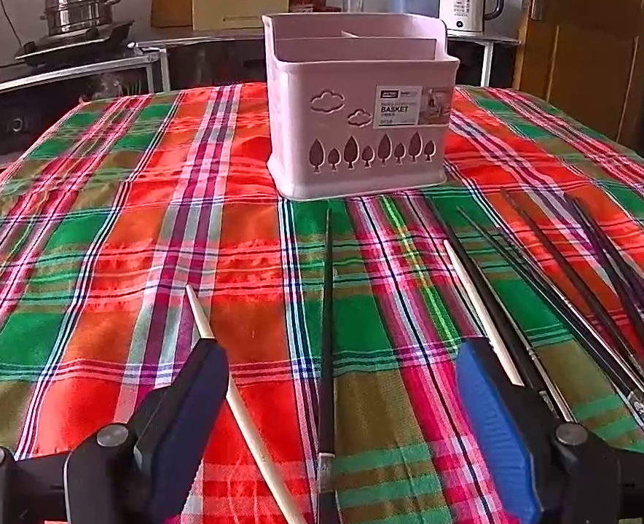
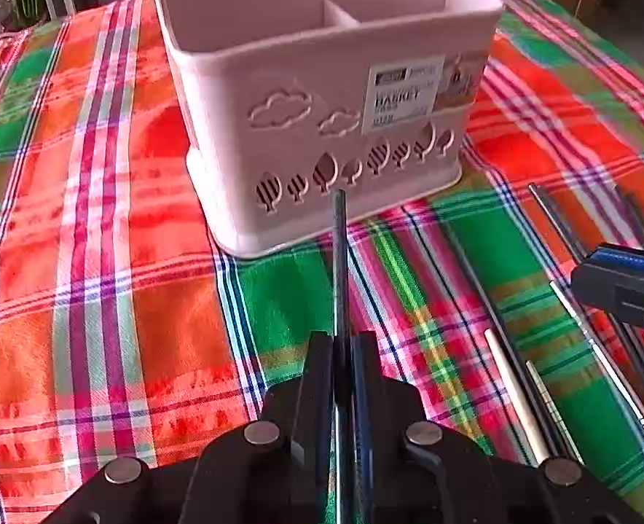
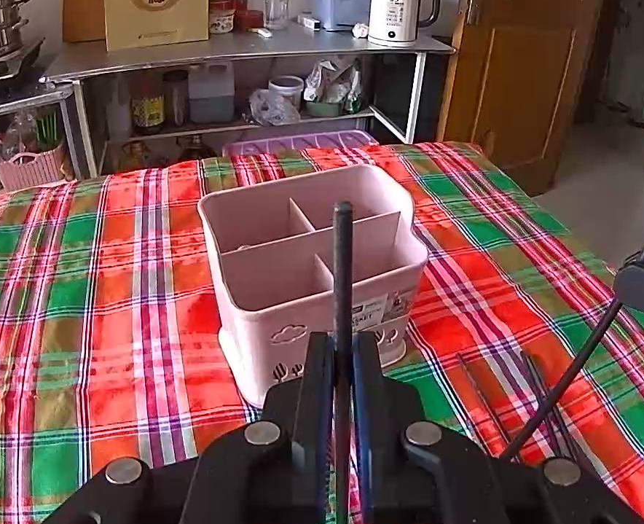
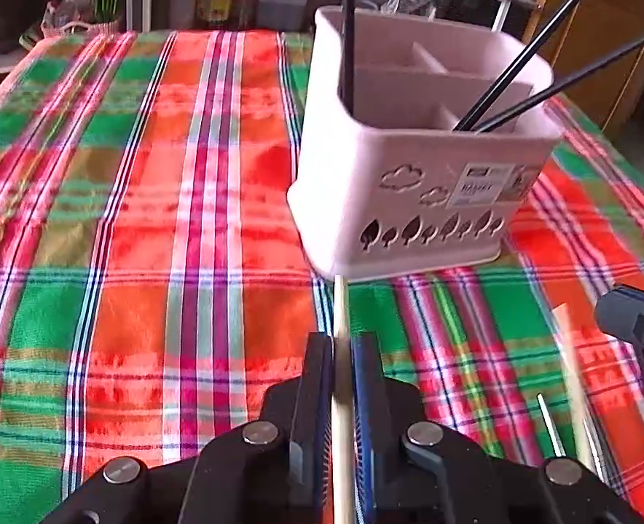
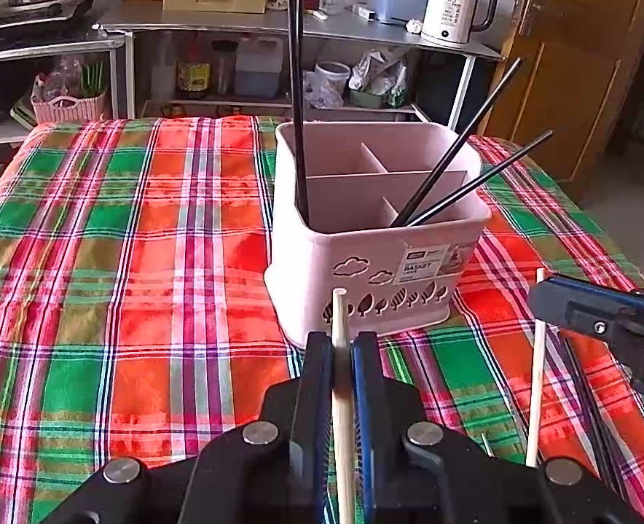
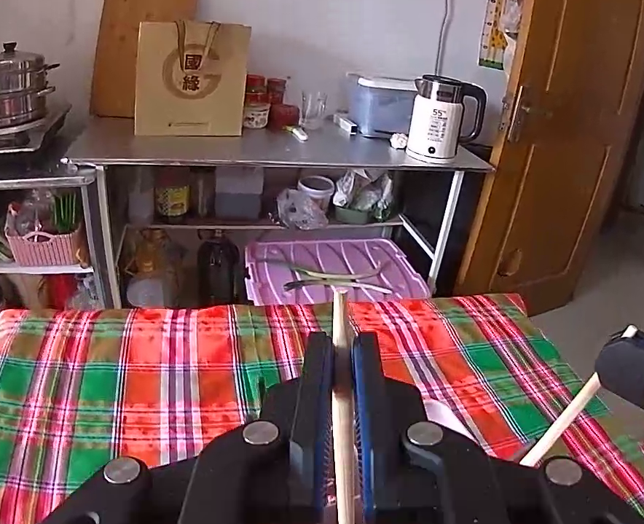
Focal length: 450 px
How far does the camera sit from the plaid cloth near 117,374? Measured from the camera, the plaid cloth near 117,374 is 18.4 inches away.
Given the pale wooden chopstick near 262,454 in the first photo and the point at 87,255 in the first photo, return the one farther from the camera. Ranking the pale wooden chopstick near 262,454 in the first photo and the point at 87,255 in the first photo by depth, the farther comes out as the point at 87,255 in the first photo.
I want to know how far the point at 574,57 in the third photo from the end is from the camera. Along the camera's viewing axis, the point at 574,57 in the third photo from the end is 50.1 inches out.
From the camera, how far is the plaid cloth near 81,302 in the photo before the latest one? Measured from the camera, the plaid cloth near 81,302 in the photo before the latest one is 12.9 inches away.
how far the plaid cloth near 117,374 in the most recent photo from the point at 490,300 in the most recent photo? The estimated distance from the point at 490,300 in the most recent photo to the plaid cloth near 117,374 in the most recent photo is 22.2 inches.
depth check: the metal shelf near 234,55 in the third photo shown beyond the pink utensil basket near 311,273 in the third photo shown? Yes.
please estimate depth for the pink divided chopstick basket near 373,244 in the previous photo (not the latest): The camera's distance to the pink divided chopstick basket near 373,244 in the previous photo (not the latest) comes out to 11.3 inches.
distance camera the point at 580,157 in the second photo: Looking through the camera, the point at 580,157 in the second photo is about 10.4 inches away.
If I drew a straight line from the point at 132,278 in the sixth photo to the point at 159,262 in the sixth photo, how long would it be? Measured point to point, the point at 132,278 in the sixth photo and the point at 159,262 in the sixth photo are 4.8 inches apart.
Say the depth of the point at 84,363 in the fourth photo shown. The camera sees the point at 84,363 in the fourth photo shown at a depth of 8.2 inches.
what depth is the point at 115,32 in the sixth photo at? The camera's distance to the point at 115,32 in the sixth photo comes out to 45.7 inches.
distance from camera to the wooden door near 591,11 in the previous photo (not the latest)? The camera is separated from the wooden door near 591,11 in the previous photo (not the latest) by 47.7 inches.
